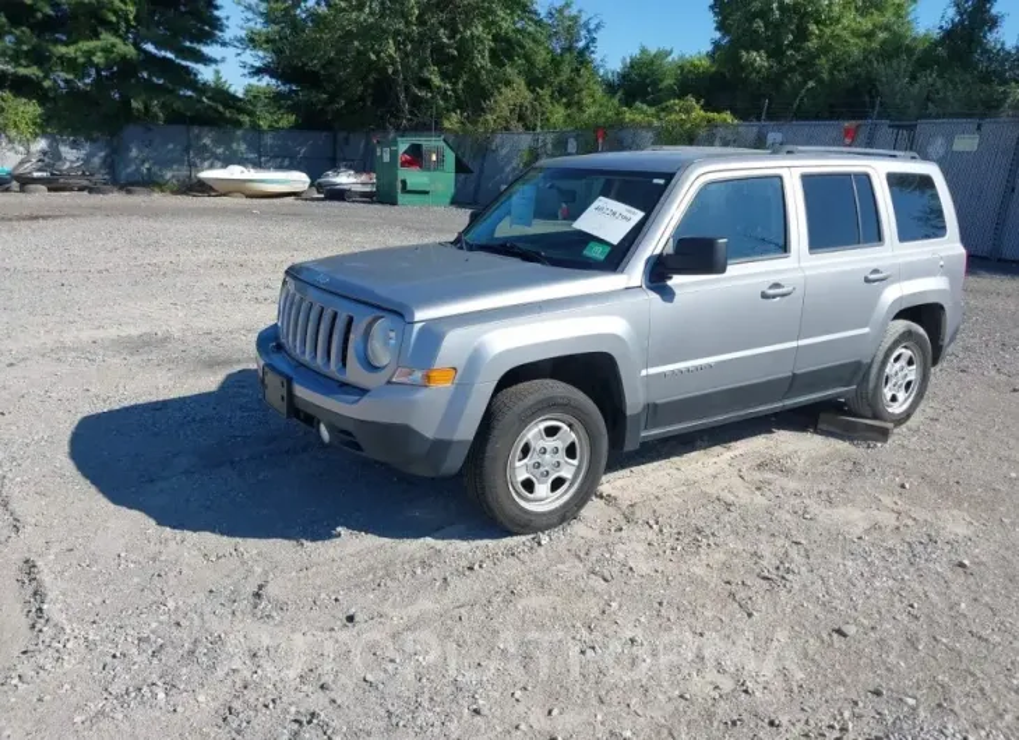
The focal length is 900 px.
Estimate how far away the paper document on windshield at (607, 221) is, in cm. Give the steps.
Edge pixels: (571, 227), (643, 212)
True span: about 40.4 cm
Apparent span = sqrt((643 - 571)^2 + (227 - 212)^2) = 74 px
Depth = focal length * true span / apparent span = 900 * 40.4 / 74 = 491.4 cm
